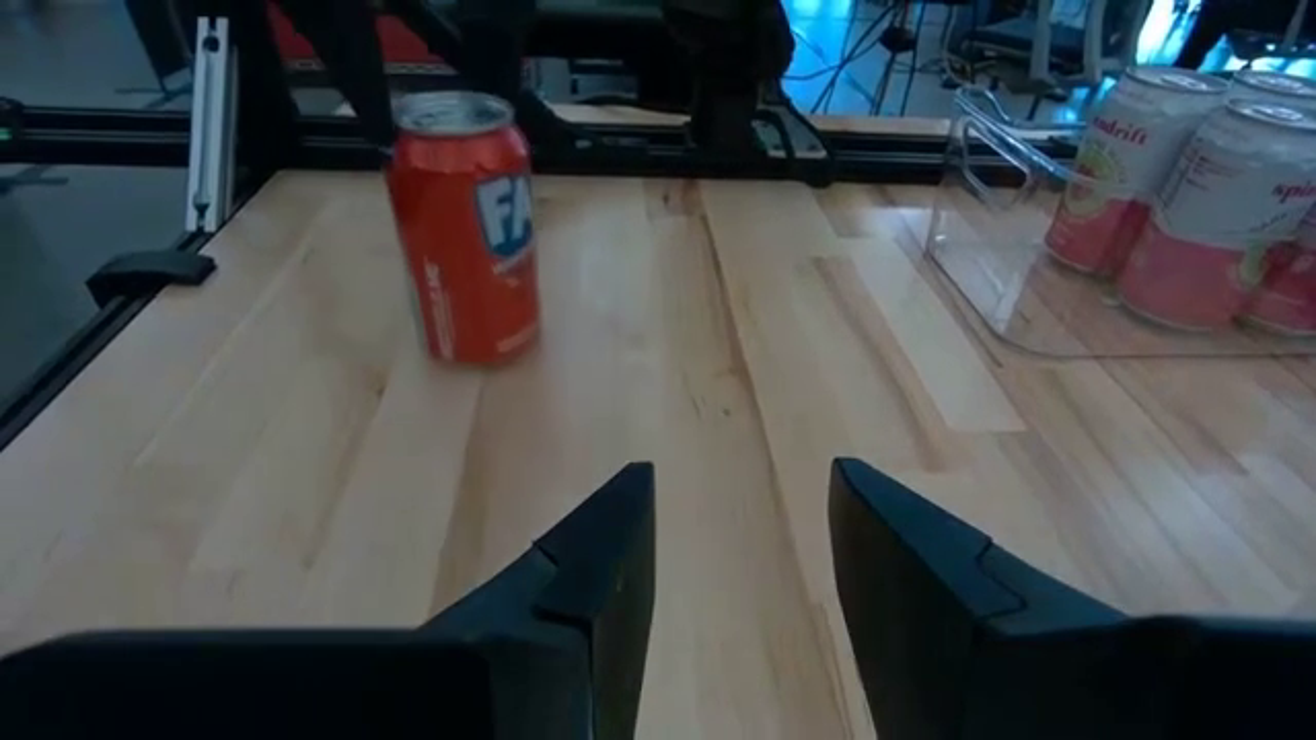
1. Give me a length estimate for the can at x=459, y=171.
It's about 128 millimetres long.
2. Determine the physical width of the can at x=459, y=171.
Around 60 millimetres, I'd say.
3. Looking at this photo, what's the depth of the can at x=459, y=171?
280 millimetres, roughly.
